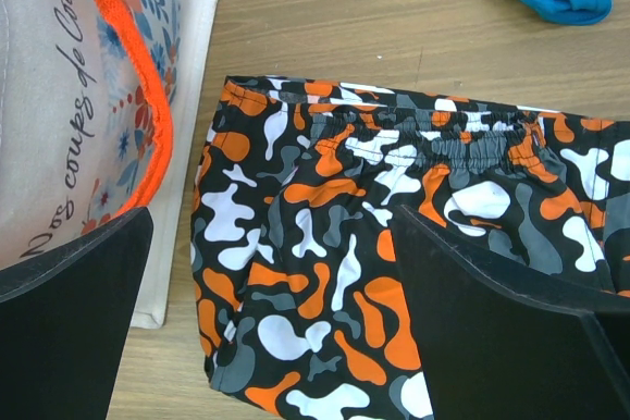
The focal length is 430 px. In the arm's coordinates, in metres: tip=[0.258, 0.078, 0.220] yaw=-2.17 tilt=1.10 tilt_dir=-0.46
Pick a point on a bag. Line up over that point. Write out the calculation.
Bag: at (33, 115)
Going straight down, the gripper lands at: (342, 235)
Gap right in the picture ≈ -0.111 m
Gap up in the picture ≈ 0.049 m
Picture right, in the arm's axes = (cos(yaw), sin(yaw)) = (cos(-2.17), sin(-2.17)) = (-0.564, -0.826)
Picture up, in the arm's axes = (-sin(yaw), cos(yaw)) = (0.826, -0.564)
Move = gap right · picture right + gap up · picture up = -0.111 · (-0.564, -0.826) + 0.049 · (0.826, -0.564) = (0.103, 0.064) m
Target = tip + move = (0.258, 0.078) + (0.103, 0.064) = (0.361, 0.142) m
Length of the move = √(0.103² + 0.064²) = 0.121 m
Lined up to begin with (within 0.02 m)? 0.121 ≥ 0.02, so no
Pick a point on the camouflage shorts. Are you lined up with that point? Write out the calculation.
Camouflage shorts: at (371, 258)
Going straight down, the gripper lands at: (342, 235)
Gap right in the picture ≈ 0.020 m
Gap up in the picture ≈ -0.017 m
Picture right, in the arm's axes = (cos(yaw), sin(yaw)) = (cos(-2.17), sin(-2.17)) = (-0.564, -0.826)
Picture up, in the arm's axes = (-sin(yaw), cos(yaw)) = (0.826, -0.564)
Move = gap right · picture right + gap up · picture up = 0.020 · (-0.564, -0.826) + (-0.017) · (0.826, -0.564) = (-0.025, -0.007) m
Target = tip + move = (0.258, 0.078) + (-0.025, -0.007) = (0.233, 0.071) m
Length of the move = √((-0.025)² + (-0.007)²) = 0.026 m
Lined up (within 0.02 m)? 0.026 ≥ 0.02, so no
